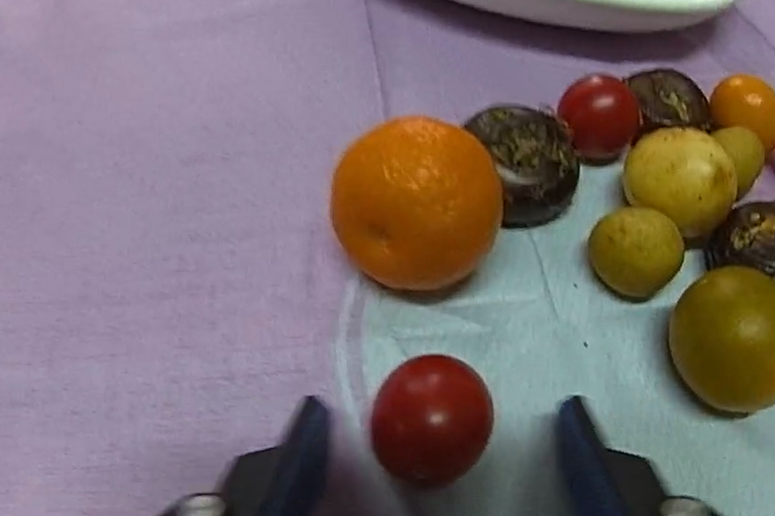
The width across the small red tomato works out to 2.8 cm.
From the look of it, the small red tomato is 10.7 cm from the camera.
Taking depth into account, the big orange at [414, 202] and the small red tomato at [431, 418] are 4.9 cm apart.
